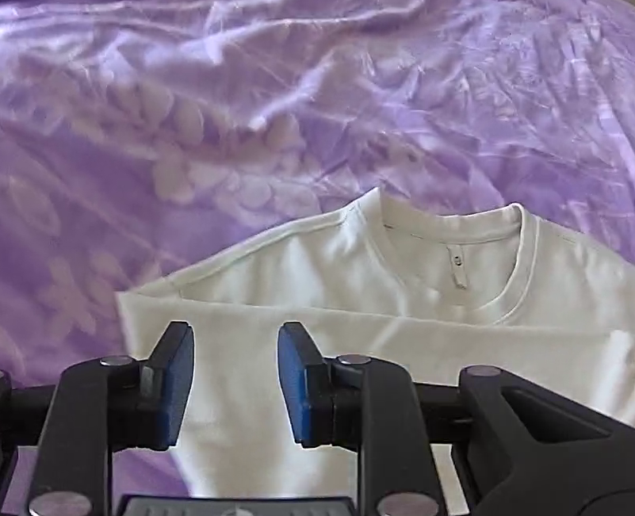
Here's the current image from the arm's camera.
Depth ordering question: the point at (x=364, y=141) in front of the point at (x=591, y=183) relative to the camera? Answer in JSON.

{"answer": true}

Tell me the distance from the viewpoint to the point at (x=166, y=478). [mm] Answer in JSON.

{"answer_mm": 298}

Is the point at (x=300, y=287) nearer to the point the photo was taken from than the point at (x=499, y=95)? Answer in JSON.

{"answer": true}

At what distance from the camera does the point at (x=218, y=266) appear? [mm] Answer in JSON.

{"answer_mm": 398}

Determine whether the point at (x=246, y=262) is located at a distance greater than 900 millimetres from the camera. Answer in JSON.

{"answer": false}

